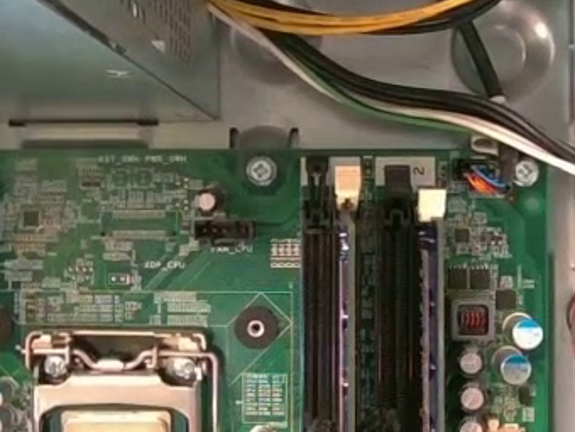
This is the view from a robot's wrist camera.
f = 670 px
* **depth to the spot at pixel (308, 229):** 7.2 inches
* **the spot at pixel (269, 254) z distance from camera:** 7.3 inches
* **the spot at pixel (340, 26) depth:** 6.4 inches
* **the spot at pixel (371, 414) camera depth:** 6.8 inches
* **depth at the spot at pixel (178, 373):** 7.3 inches
